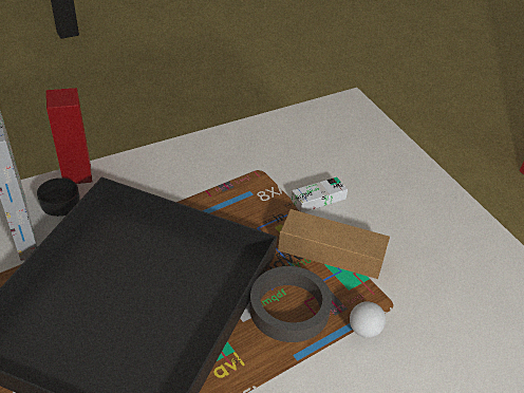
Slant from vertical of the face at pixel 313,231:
90°
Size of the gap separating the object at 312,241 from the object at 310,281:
0.038 metres
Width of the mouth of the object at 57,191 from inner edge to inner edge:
0.050 metres
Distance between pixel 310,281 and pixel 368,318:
0.095 metres
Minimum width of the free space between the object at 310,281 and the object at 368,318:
0.024 metres
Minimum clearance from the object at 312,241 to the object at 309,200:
0.034 metres
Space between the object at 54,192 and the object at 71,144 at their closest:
0.008 metres
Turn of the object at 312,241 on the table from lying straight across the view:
19°
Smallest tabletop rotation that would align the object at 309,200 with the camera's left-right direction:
26°
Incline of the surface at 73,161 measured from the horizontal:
90°
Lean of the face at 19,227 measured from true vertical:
0°
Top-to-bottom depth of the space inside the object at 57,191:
0.017 metres
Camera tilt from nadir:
47°
